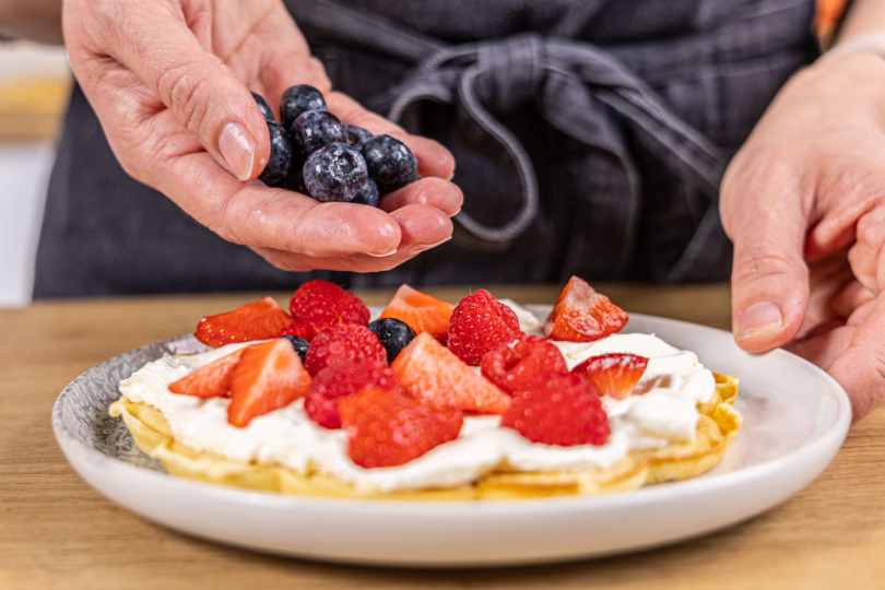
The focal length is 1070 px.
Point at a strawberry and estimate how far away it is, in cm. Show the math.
Pixel: (393, 427)
Opposite edges: (344, 426), (460, 428)
Apparent span = sqrt((460 - 344)^2 + (428 - 426)^2) = 116 px
Physical span ≈ 2.9 cm
Distance = focal length * physical span / apparent span = 1070 * 2.9 / 116 = 26.8 cm
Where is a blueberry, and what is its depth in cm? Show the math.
Pixel: (334, 173)
Opposite edges: (304, 183), (365, 164)
Apparent span = sqrt((365 - 304)^2 + (183 - 164)^2) = 64 px
Physical span ≈ 2.0 cm
Distance = focal length * physical span / apparent span = 1070 * 2.0 / 64 = 33.4 cm
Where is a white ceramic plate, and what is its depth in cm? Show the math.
Pixel: (479, 530)
Opposite edges: (102, 492), (834, 453)
Apparent span = sqrt((834 - 102)^2 + (492 - 453)^2) = 733 px
Physical span ≈ 16.6 cm
Distance = focal length * physical span / apparent span = 1070 * 16.6 / 733 = 24.2 cm
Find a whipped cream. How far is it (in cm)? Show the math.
Pixel: (448, 458)
Opposite edges: (133, 401), (697, 414)
Apparent span = sqrt((697 - 133)^2 + (414 - 401)^2) = 564 px
Physical span ≈ 14.6 cm
Distance = focal length * physical span / apparent span = 1070 * 14.6 / 564 = 27.7 cm
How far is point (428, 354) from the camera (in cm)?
30.6
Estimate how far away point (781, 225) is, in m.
0.362
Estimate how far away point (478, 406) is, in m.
0.294
